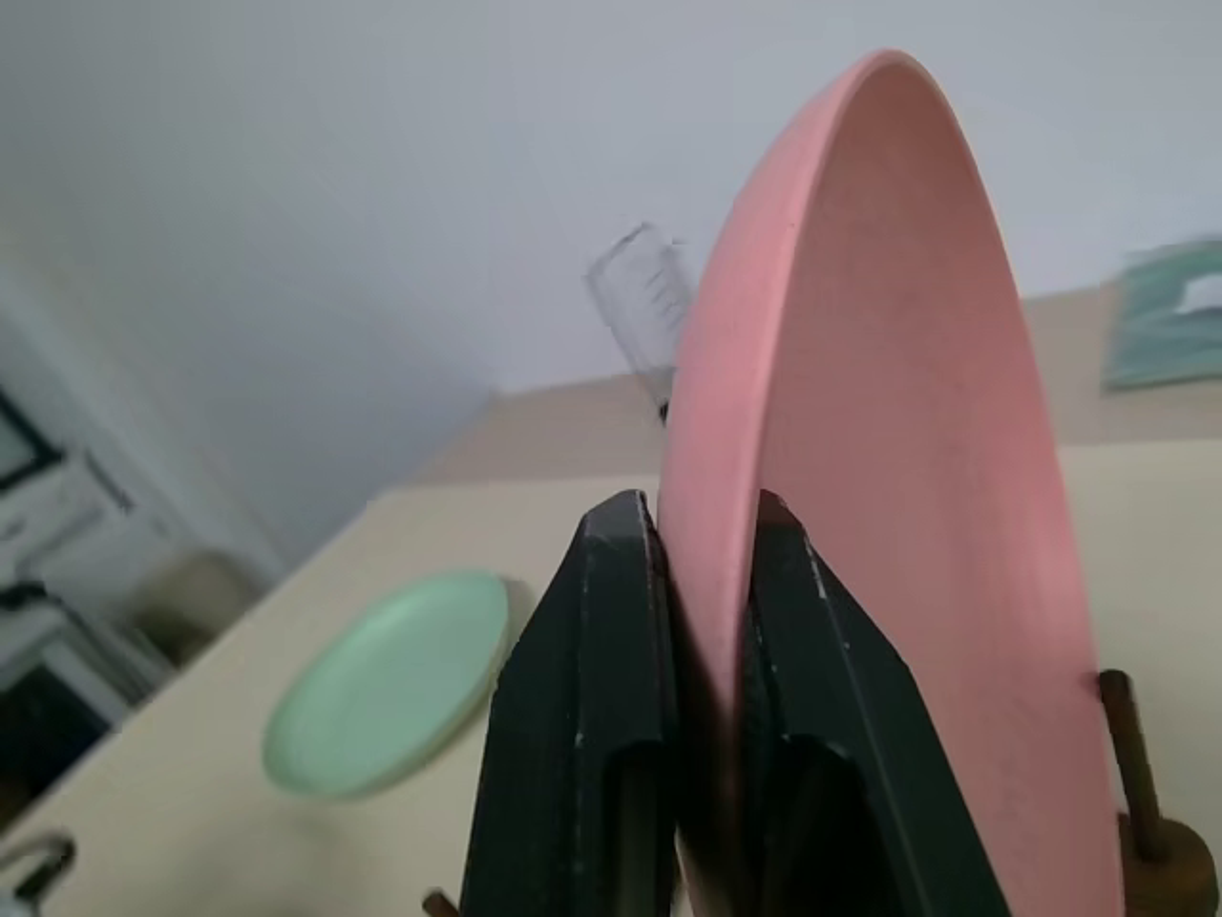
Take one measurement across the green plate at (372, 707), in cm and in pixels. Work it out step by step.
Actual size: about 19.5 cm
Opposite edges: (290, 790), (499, 581)
Apparent size = sqrt((499 - 290)^2 + (790 - 581)^2) = 296 px
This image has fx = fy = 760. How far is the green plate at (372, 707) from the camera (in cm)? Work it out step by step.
Distance = focal length * actual size / apparent size = 760 * 19.5 / 296 = 50.1 cm
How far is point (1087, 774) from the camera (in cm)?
18.8
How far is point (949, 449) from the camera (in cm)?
19.0
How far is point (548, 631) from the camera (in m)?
0.068
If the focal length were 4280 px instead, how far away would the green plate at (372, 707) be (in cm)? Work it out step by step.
Distance = focal length * actual size / apparent size = 4280 * 19.5 / 296 = 282.0 cm
